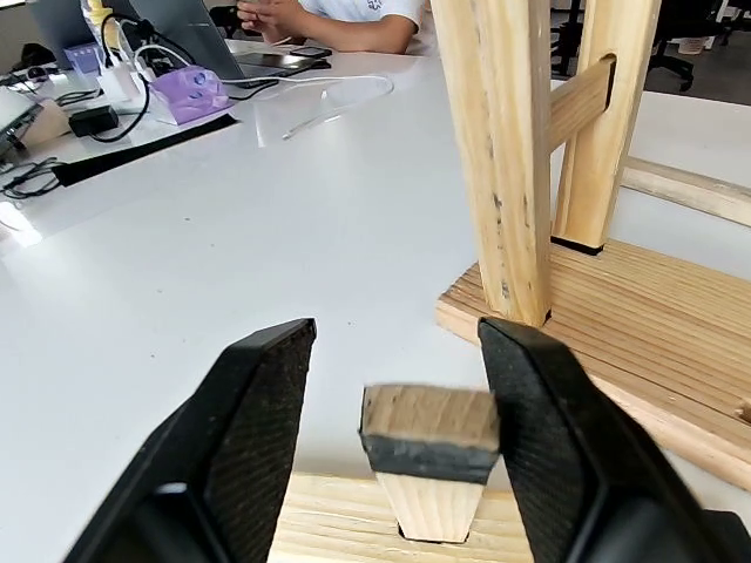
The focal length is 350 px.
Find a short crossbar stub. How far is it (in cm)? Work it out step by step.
Pixel: (427, 452)
Opposite edges: (368, 458), (493, 467)
Apparent size = √((493 − 368)² + (467 − 458)²) = 125 px
Real size ≈ 2.8 cm
Depth = focal length × real size / apparent size = 350 × 2.8 / 125 = 7.8 cm
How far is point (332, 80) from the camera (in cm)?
79.3
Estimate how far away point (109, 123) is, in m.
0.667
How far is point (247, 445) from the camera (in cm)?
6.2
